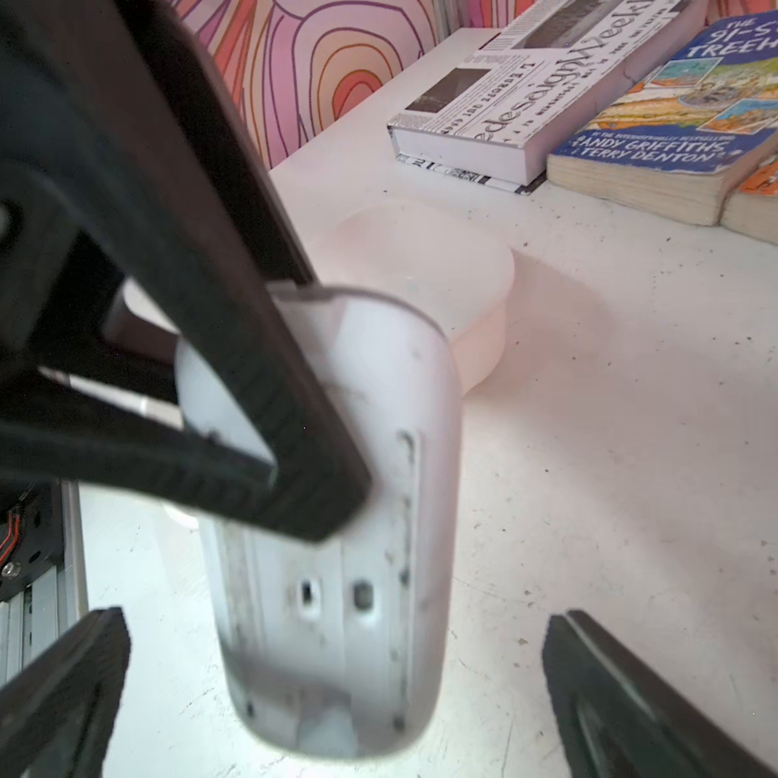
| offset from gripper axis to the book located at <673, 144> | right by 9.0 inches and up by 3.7 inches |
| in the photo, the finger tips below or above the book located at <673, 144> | below |
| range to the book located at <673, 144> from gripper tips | 14.7 inches |
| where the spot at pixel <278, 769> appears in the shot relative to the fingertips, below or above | below |
